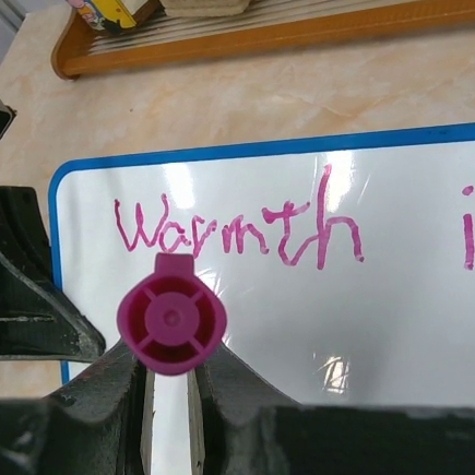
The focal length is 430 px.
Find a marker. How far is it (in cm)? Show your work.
Location: (169, 325)
Edges: (142, 280), (206, 357)
Apparent span = sqrt((206 - 142)^2 + (357 - 280)^2) = 100 px
Physical span ≈ 1.7 cm
Depth = focal length * physical span / apparent span = 430 * 1.7 / 100 = 7.3 cm
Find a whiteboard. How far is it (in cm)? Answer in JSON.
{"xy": [307, 312], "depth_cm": 17.2}
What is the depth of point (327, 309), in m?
0.168
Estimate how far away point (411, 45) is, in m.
0.329
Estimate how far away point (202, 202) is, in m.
0.191
